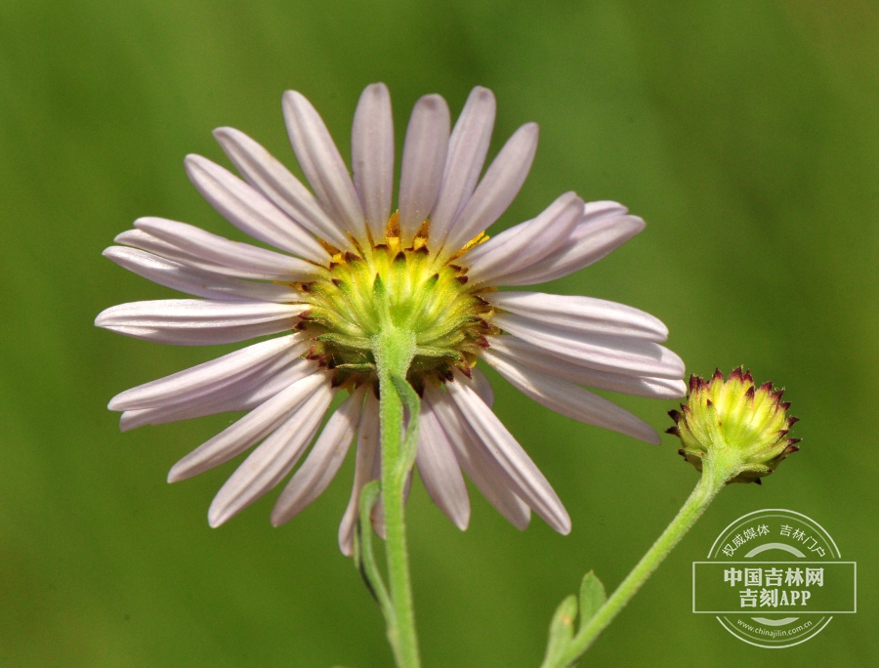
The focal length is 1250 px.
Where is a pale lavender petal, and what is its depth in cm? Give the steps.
Position in the image: (198, 320)
Edge pixels: (95, 322), (304, 309)
Span in pixels = sqrt((304 - 95)**2 + (322 - 309)**2) = 209 px
Physical span ~ 1.4 cm
Distance = focal length * physical span / span in pixels = 1250 * 1.4 / 209 = 8.4 cm
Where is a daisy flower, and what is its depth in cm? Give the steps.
Position in the image: (417, 299)
Edge pixels: (109, 309), (661, 323)
Span in pixels = sqrt((661 - 109)**2 + (323 - 309)**2) = 552 px
Physical span ~ 3.6 cm
Distance = focal length * physical span / span in pixels = 1250 * 3.6 / 552 = 8.2 cm
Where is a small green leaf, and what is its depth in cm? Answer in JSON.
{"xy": [591, 597], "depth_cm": 7.3}
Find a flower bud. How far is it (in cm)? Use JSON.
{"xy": [734, 425], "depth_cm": 8.1}
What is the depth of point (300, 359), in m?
0.087
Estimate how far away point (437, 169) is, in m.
0.078
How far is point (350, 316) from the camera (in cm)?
8.3
